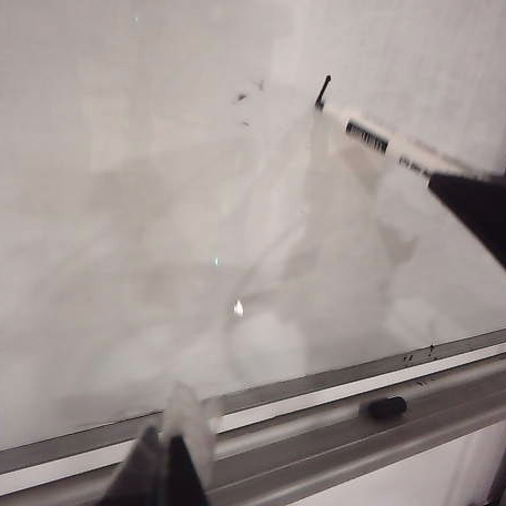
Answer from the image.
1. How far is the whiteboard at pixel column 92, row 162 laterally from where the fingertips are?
5.6 cm left
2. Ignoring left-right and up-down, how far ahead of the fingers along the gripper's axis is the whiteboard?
~19.6 cm
